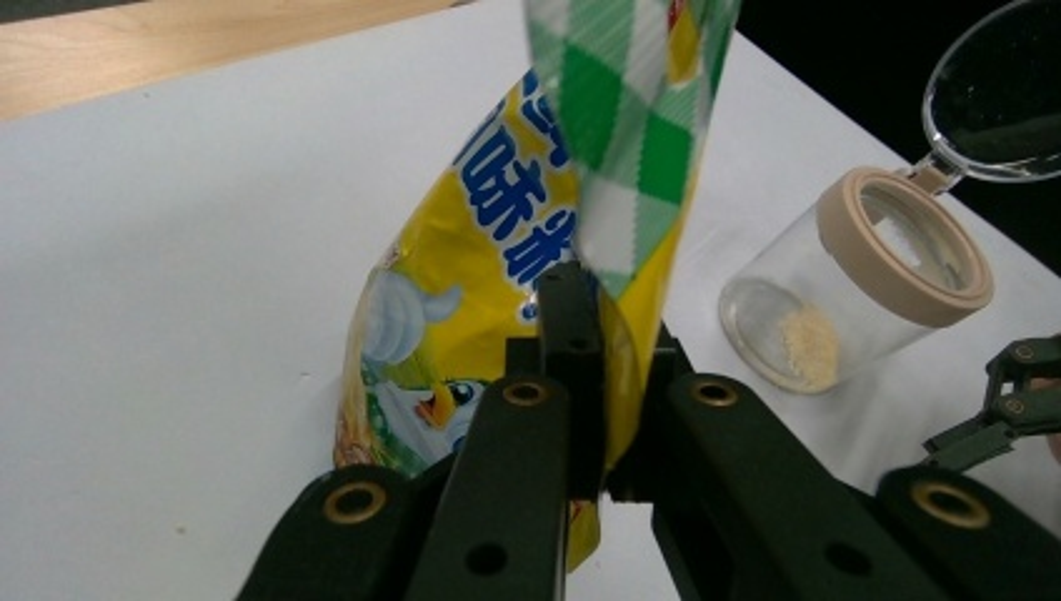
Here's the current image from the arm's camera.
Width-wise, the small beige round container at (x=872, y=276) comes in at 7 centimeters.
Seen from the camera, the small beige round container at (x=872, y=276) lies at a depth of 22 centimeters.
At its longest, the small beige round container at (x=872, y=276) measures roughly 11 centimeters.
